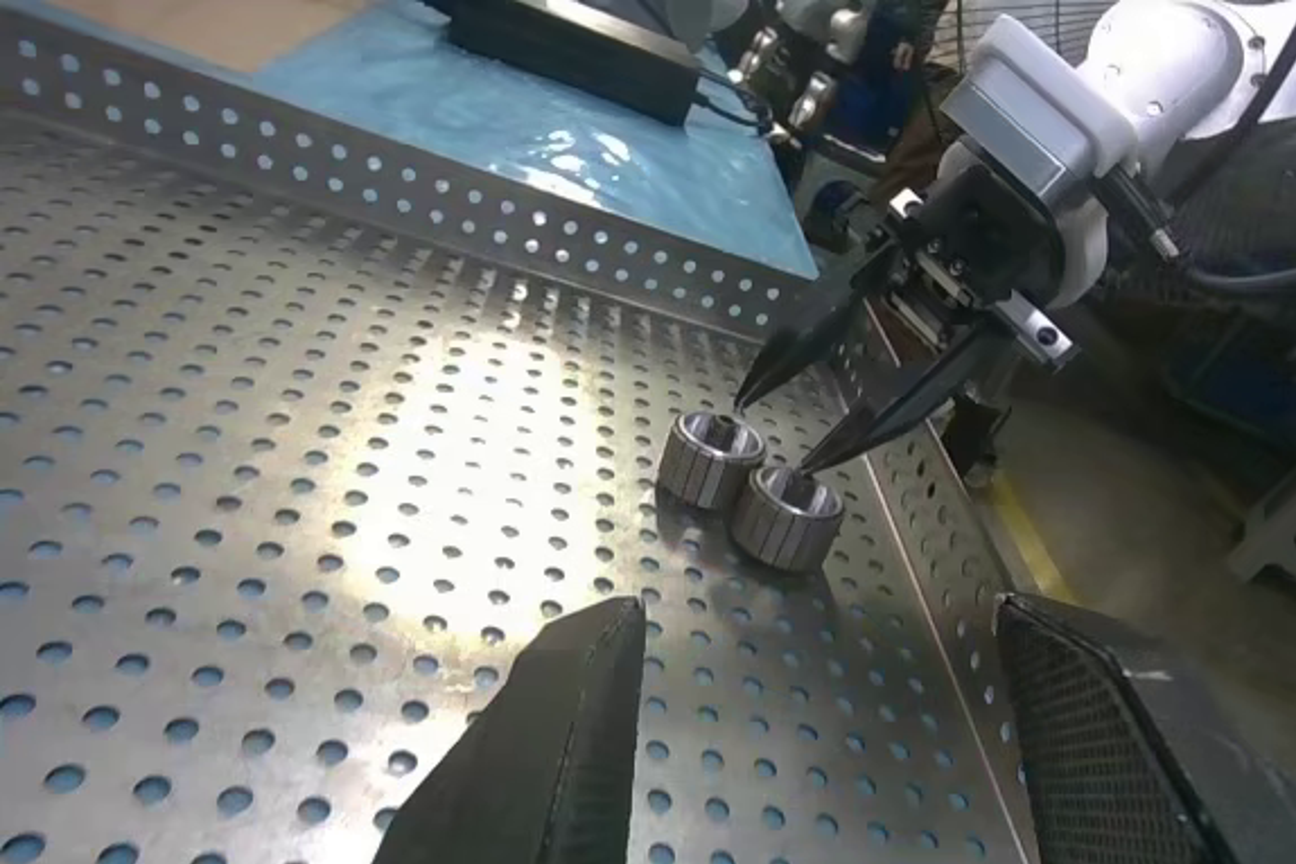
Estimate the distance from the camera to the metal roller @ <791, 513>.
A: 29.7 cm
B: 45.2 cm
A: 29.7 cm
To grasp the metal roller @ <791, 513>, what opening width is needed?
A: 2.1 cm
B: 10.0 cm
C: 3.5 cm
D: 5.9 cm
C: 3.5 cm
